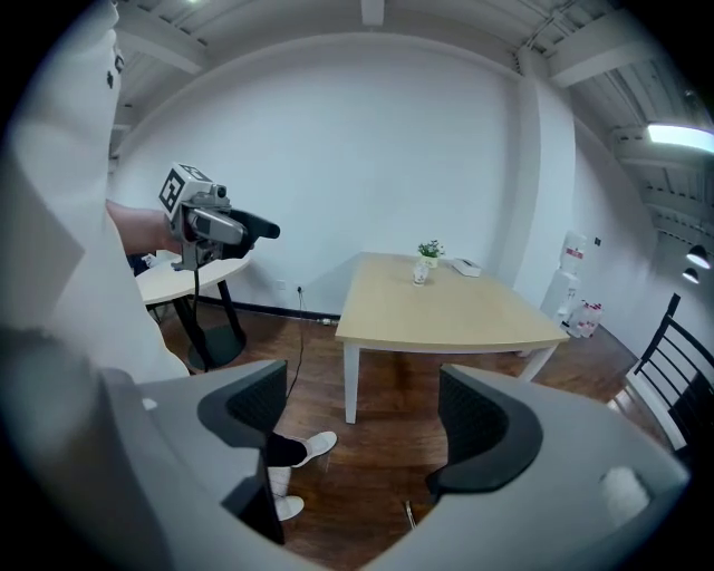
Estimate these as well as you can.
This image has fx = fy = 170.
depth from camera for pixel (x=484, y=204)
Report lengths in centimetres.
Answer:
108.7 centimetres
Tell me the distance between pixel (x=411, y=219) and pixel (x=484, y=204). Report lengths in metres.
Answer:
0.633 metres
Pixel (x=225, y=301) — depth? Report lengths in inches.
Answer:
49.2 inches
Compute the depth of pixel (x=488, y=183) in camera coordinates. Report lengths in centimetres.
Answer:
101.4 centimetres
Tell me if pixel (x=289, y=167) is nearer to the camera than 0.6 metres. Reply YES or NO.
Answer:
NO
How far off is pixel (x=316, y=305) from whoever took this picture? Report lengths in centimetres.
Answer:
163.4 centimetres
